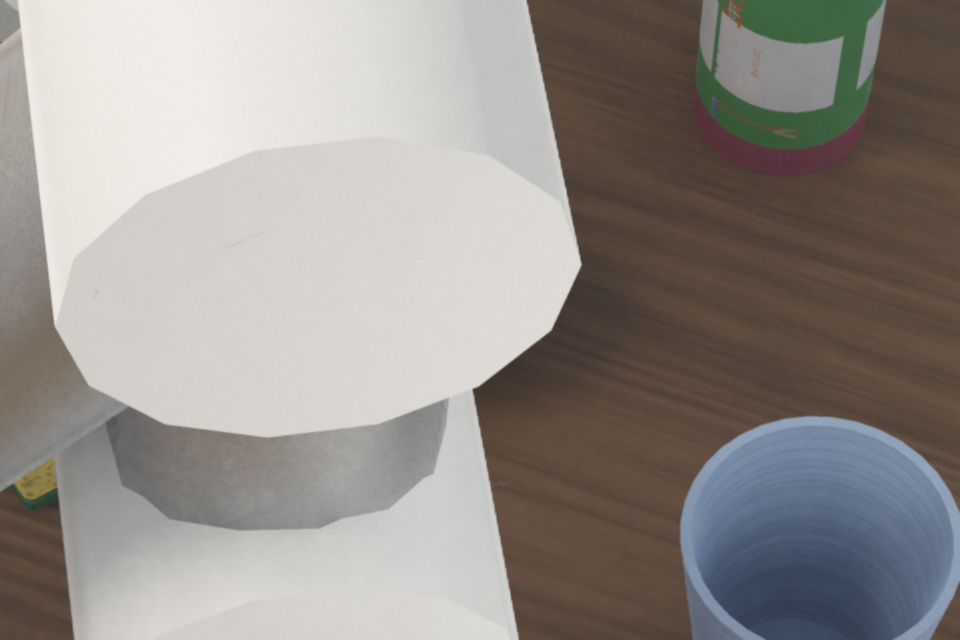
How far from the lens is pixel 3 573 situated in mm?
1094

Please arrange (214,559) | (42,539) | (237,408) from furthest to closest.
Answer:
(42,539)
(214,559)
(237,408)

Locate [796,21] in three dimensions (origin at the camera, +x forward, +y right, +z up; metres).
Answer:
(1.109, 0.095, 0.090)

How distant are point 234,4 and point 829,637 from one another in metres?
0.43

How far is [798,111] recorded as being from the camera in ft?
3.77

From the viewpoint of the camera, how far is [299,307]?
0.73 meters

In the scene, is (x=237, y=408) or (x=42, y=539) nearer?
(x=237, y=408)

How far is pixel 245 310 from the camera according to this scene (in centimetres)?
72.8

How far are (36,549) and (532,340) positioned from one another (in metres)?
0.38

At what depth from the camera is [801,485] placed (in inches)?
40.80

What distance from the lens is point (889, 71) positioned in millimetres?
1200

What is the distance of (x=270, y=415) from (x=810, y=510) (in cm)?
31.6

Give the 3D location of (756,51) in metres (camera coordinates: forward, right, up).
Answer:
(1.127, 0.085, 0.082)

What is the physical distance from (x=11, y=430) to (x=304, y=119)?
0.494 feet

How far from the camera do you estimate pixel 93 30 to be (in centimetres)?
72.0

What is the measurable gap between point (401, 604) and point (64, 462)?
10.3cm

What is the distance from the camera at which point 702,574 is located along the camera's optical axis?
1030 millimetres

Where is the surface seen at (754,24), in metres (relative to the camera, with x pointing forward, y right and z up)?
(1.117, 0.083, 0.090)

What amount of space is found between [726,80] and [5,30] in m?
0.23

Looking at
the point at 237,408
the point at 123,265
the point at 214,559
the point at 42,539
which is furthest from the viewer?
the point at 42,539

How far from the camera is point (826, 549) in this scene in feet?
3.47

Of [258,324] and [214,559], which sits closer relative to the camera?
[258,324]
